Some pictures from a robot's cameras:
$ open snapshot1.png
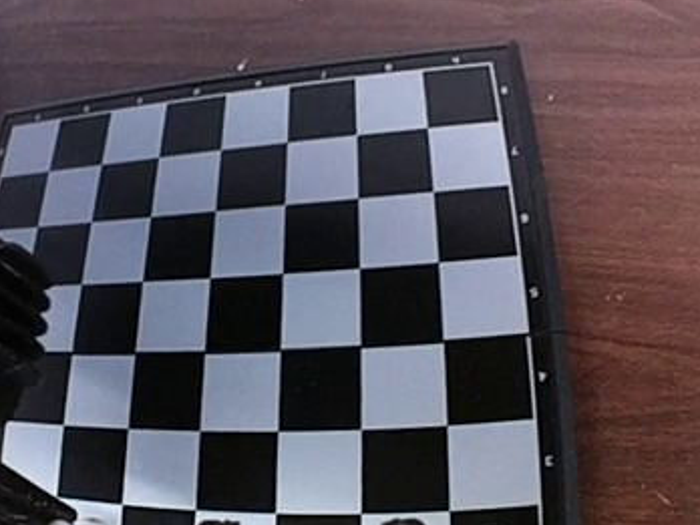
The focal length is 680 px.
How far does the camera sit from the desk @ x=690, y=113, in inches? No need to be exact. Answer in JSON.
{"result_in": 11}

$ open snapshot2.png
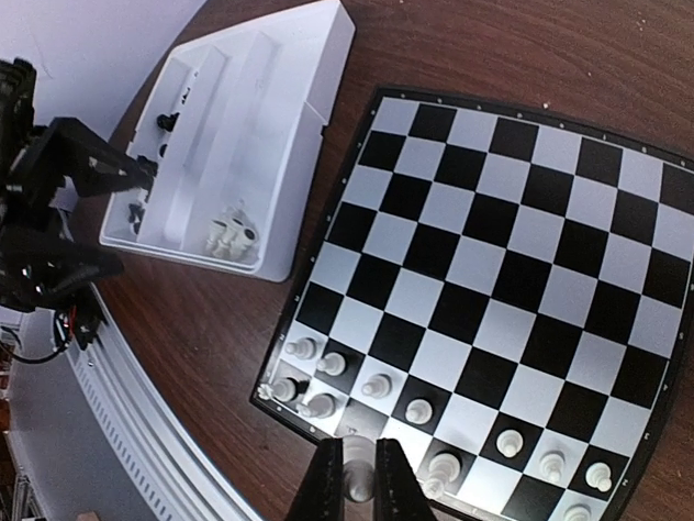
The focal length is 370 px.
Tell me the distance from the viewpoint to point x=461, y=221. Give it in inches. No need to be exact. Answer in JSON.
{"result_in": 9}

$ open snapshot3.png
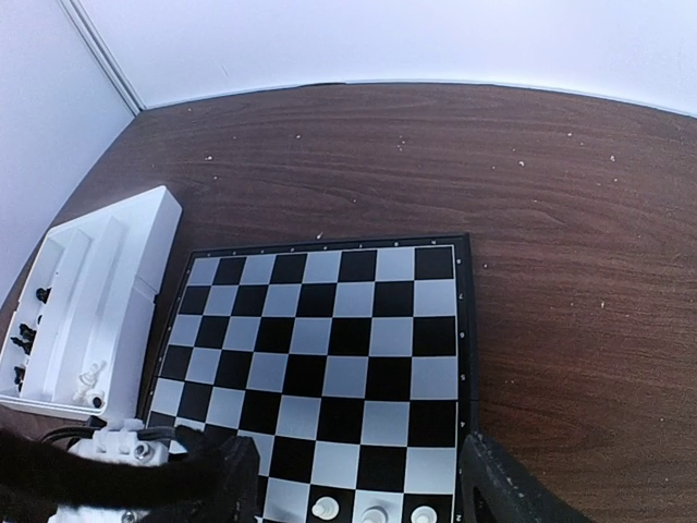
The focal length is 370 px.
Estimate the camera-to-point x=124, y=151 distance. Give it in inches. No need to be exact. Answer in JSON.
{"result_in": 24}

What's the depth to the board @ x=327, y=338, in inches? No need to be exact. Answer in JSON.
{"result_in": 11}

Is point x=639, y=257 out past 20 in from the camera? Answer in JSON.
{"result": false}

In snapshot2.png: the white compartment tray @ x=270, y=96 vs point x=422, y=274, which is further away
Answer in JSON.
{"result": "white compartment tray @ x=270, y=96"}

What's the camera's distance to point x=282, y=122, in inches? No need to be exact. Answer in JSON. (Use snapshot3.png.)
{"result_in": 20}

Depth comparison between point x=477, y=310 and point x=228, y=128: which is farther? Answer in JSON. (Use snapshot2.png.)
{"result": "point x=228, y=128"}

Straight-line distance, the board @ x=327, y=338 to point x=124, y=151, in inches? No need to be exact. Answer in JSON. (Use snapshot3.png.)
{"result_in": 24}

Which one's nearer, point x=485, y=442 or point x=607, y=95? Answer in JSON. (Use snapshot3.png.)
{"result": "point x=485, y=442"}

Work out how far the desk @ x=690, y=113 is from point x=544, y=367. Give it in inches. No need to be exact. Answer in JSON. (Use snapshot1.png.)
{"result_in": 6}

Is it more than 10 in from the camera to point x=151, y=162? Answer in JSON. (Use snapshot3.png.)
{"result": true}

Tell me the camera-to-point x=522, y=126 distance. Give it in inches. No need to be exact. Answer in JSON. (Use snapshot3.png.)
{"result_in": 15}

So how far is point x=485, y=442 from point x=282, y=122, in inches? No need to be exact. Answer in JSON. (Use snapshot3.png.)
{"result_in": 20}

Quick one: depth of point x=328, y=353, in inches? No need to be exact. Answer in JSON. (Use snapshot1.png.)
{"result_in": 10}

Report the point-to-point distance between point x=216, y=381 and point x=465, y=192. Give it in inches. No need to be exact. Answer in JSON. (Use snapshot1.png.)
{"result_in": 5}

